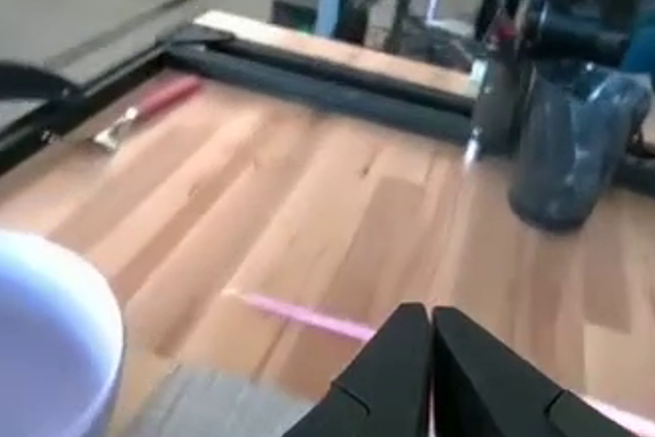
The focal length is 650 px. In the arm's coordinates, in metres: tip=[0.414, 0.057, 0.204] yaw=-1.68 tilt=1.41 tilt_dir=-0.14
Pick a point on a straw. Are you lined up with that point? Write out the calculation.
Straw: at (308, 316)
Spot straight below the gripper: below the image
Gap right in the image ≈ -0.025 m
Gap up in the image ≈ 0.249 m
Image right, in the arm's axes = (cos(yaw), sin(yaw)) = (cos(-1.68), sin(-1.68)) = (-0.109, -0.994)
Image up, in the arm's axes = (-sin(yaw), cos(yaw)) = (0.994, -0.109)
Move = gap right × image right + gap up × image up = -0.025 × (-0.109, -0.994) + 0.249 × (0.994, -0.109) = (0.250, -0.002) m
Target = tip + move = (0.414, 0.057) + (0.250, -0.002) = (0.664, 0.055) m
Length of the move = √(0.250² + (-0.002)²) = 0.250 m
Lined up (within 0.02 m)? 0.250 ≥ 0.02, so no
